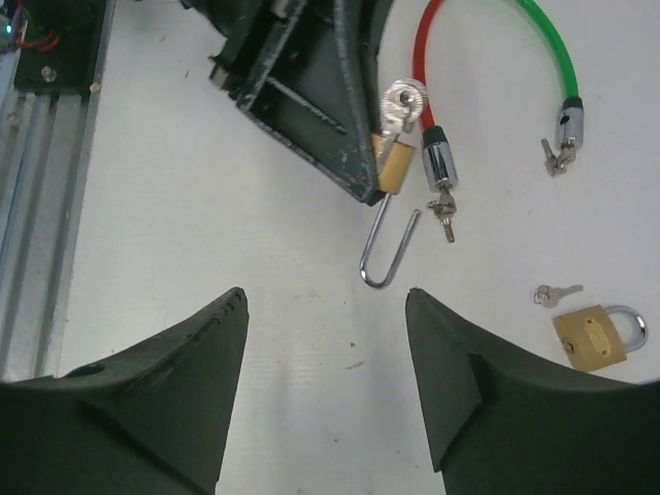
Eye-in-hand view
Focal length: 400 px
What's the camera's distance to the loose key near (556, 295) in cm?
Approximately 34.9 cm.
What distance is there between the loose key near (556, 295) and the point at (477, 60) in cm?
~26.7 cm
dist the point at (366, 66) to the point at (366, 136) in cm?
Looks like 4.9 cm.
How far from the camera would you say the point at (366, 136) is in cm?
About 20.1 cm.
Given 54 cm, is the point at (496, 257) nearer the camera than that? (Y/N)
Y
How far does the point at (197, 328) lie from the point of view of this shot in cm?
10.1 cm, roughly.
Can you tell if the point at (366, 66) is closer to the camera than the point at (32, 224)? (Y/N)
Y
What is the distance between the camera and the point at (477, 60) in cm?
Close to 43.9 cm.
